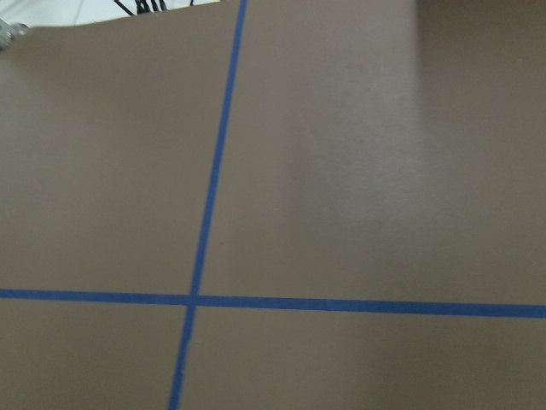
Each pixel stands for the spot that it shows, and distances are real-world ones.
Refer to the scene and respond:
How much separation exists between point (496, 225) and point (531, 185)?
51 millimetres

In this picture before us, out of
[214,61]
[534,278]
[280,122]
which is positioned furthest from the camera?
[214,61]

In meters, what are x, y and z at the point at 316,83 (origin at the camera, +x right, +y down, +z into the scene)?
(0.048, -0.134, 0.439)

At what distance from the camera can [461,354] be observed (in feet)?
1.036

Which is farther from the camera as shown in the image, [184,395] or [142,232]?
[142,232]

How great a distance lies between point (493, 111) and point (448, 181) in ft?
0.294

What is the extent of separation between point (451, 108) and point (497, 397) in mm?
263

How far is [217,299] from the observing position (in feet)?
1.209

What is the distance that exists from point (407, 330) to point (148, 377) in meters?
0.231

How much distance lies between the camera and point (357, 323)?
1.110ft

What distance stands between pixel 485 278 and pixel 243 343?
21.6 centimetres

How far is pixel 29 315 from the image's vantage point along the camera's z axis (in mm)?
396

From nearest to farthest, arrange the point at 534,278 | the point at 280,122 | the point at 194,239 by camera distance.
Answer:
the point at 534,278, the point at 194,239, the point at 280,122

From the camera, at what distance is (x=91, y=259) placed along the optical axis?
408 mm

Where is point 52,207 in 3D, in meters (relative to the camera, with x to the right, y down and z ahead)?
(-0.248, 0.004, 0.441)

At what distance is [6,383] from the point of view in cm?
37.3

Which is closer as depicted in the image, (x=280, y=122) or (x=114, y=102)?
(x=280, y=122)

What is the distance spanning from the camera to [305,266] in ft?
1.196

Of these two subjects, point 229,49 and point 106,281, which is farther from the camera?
point 229,49

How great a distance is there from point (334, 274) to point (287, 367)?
9.0cm

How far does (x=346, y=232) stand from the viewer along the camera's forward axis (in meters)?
0.369

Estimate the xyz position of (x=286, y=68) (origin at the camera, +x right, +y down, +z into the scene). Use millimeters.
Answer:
(15, -155, 454)

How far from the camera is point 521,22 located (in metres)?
0.420
